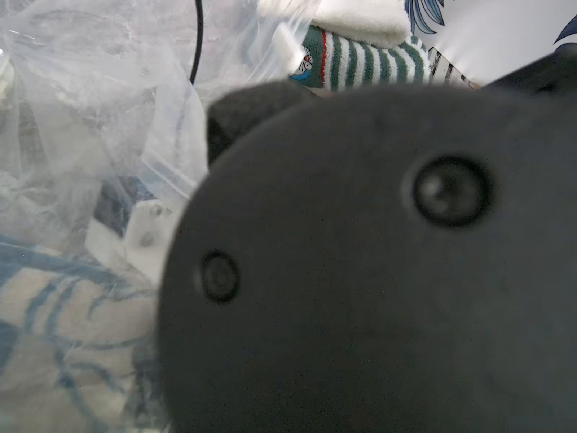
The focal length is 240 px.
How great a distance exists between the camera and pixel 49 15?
19.9cm

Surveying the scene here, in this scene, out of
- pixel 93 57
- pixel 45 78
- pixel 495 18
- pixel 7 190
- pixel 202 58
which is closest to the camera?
pixel 7 190

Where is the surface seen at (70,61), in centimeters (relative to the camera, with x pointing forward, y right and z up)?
(19.8, -20.3, 13.5)

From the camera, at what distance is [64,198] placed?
0.17m

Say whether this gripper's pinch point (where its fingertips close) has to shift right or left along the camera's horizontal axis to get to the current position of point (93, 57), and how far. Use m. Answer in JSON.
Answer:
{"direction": "left", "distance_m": 0.177}

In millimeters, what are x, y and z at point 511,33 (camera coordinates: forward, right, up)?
(400, 337, 261)

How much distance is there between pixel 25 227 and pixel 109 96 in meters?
0.13

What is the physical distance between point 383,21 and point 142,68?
10.10 inches

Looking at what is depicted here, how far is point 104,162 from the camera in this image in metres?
0.19

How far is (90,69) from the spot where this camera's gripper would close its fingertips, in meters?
0.27

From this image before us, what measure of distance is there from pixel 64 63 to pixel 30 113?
56 millimetres

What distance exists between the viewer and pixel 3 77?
17.3cm

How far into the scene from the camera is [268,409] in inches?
1.67

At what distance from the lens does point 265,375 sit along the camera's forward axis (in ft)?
0.14

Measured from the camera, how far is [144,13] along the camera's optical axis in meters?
0.24

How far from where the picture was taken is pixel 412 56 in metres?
0.26

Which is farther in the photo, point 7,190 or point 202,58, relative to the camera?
point 202,58

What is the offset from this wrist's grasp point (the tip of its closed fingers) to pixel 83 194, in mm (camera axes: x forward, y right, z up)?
(84, -158, 64)

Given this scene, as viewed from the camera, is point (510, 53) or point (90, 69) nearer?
point (90, 69)

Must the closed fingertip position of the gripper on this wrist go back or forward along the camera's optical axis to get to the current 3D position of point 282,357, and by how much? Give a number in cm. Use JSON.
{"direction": "back", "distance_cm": 5.4}

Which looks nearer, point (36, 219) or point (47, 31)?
point (36, 219)

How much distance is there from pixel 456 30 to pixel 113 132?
536mm

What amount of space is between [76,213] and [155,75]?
0.15 meters

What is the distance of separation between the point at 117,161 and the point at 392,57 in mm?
287

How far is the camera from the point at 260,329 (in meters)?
0.04

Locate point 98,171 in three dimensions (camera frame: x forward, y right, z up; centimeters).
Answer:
(18.8, -16.3, 3.6)

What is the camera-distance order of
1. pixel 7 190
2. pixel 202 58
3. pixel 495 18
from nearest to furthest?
1. pixel 7 190
2. pixel 202 58
3. pixel 495 18
